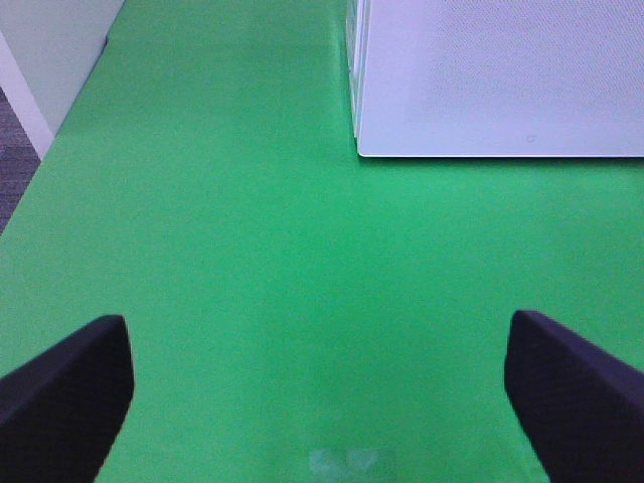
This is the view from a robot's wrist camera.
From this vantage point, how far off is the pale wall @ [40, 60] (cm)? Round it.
approximately 52 cm
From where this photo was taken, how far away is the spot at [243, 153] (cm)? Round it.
approximately 54 cm
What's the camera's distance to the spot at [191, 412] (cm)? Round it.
approximately 35 cm
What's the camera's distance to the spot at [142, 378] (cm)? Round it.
approximately 37 cm
